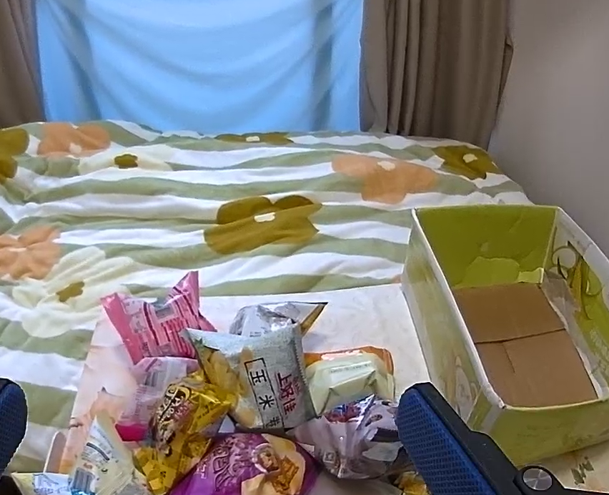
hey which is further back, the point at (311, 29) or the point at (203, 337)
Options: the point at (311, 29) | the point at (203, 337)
the point at (311, 29)
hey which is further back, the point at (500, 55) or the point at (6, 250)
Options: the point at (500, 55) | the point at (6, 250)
the point at (500, 55)
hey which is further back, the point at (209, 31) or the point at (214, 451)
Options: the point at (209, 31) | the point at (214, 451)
the point at (209, 31)
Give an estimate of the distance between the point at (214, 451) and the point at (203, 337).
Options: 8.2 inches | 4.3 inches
4.3 inches
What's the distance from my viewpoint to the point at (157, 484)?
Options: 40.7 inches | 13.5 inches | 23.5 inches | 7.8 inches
13.5 inches
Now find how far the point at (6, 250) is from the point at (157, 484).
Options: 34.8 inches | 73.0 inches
34.8 inches
